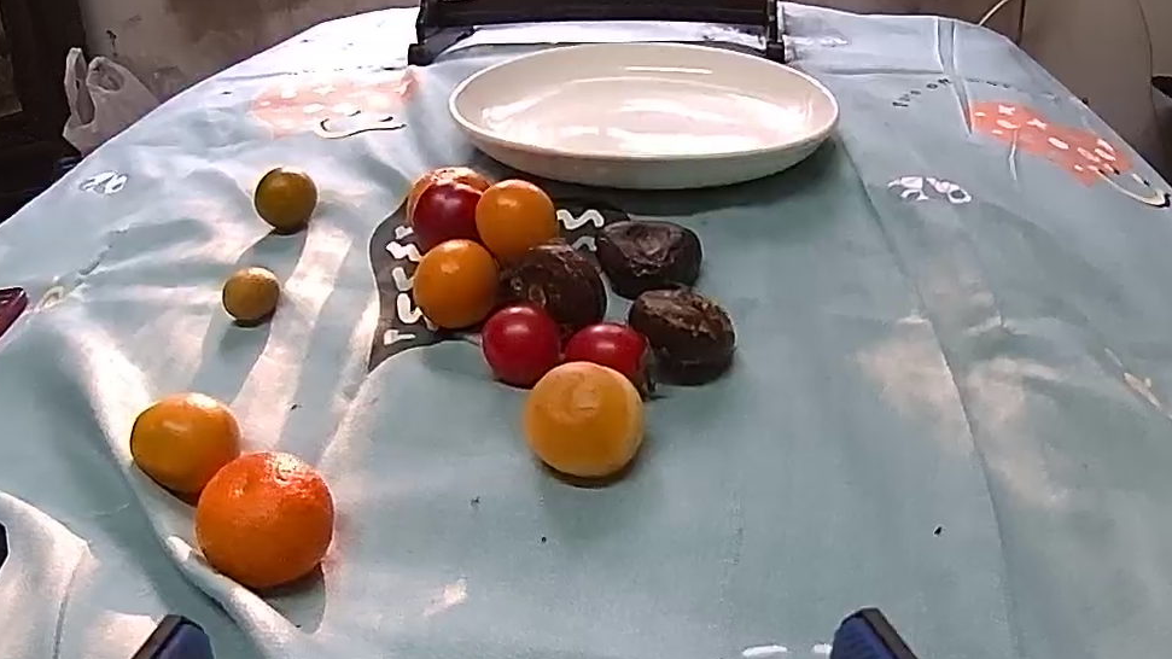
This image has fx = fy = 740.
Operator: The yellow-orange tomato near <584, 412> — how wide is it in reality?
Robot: Around 4 centimeters, I'd say.
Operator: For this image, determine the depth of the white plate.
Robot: The white plate sits about 48 centimeters away.
